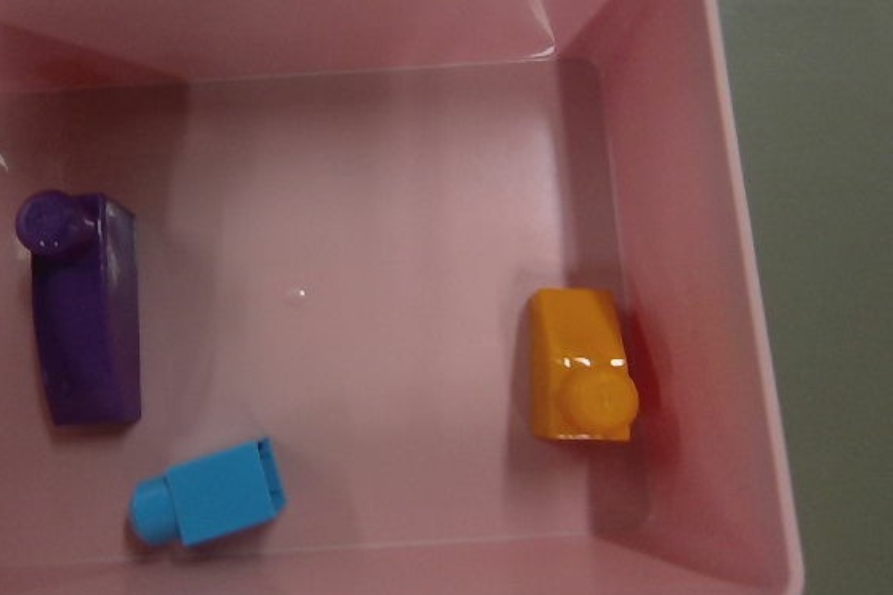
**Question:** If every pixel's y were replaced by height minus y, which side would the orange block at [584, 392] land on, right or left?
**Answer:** right

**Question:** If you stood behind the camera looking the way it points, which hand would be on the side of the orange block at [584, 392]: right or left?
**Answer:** right

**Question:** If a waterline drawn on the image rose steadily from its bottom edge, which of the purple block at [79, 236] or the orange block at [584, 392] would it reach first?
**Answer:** the orange block

